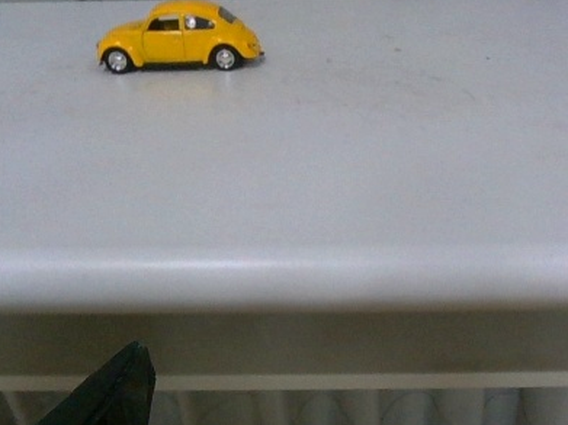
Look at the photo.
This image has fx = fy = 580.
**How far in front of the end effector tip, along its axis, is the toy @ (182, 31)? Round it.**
That'd be 37 cm.

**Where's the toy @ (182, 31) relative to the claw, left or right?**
Should be left.

